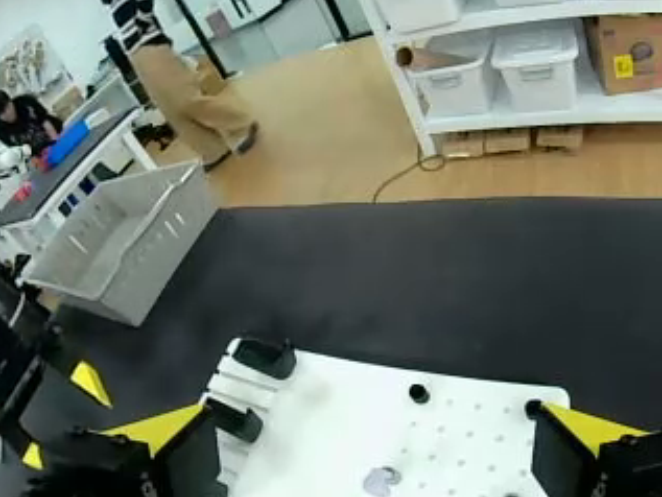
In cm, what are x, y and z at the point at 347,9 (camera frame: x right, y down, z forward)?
(8.7, -204.0, 338.4)

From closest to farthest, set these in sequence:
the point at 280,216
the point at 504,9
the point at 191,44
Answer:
the point at 280,216 < the point at 504,9 < the point at 191,44

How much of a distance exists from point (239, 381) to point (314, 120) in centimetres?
241.3

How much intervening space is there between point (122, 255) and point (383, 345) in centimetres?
34.0

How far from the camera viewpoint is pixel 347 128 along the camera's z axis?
7.698 feet

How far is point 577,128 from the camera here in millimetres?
1449

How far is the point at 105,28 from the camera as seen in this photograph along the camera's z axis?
4107mm

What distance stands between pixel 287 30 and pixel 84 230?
11.952ft

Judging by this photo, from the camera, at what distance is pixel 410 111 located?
1.697m

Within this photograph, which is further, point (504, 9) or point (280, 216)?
point (504, 9)

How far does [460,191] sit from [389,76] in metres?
1.331

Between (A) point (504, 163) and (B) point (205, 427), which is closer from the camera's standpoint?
(B) point (205, 427)

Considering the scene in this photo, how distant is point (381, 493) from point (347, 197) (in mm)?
1689

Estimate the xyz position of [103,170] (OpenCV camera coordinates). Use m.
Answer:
(-1.921, -0.651, 3.318)

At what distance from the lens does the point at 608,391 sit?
0.226m

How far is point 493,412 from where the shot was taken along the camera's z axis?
252mm

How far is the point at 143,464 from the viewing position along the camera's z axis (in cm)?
6.9

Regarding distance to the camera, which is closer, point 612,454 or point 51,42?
point 612,454

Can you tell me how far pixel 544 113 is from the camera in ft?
4.658

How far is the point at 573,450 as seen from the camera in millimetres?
77

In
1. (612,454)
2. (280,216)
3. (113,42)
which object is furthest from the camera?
(113,42)

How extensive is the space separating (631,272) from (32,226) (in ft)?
6.197

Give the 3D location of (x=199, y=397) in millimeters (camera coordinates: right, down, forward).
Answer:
(-128, 139, 390)
